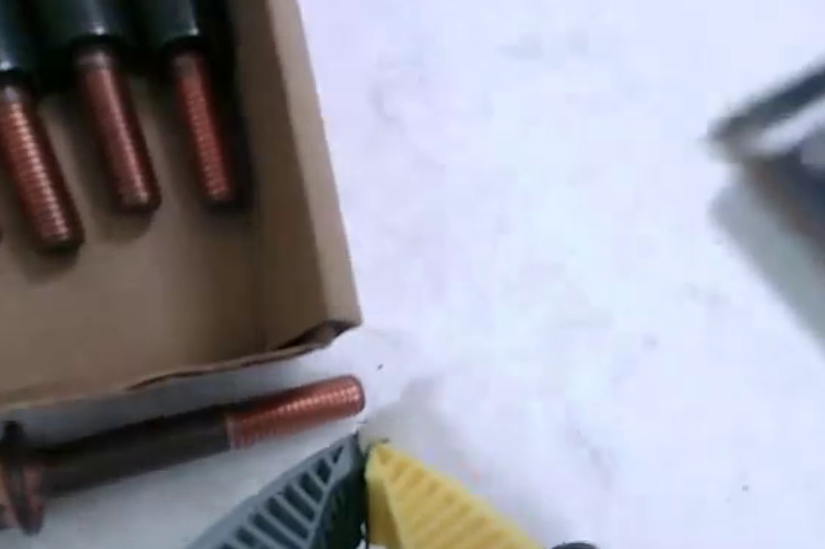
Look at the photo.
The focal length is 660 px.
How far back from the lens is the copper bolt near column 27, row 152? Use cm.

14.2 centimetres or so.

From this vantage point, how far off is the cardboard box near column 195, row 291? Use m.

Approximately 0.157 metres.

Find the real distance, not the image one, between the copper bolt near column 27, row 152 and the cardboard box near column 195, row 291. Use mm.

That's roughly 45 millimetres.

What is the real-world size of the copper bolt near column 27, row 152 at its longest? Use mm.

That's around 37 millimetres.

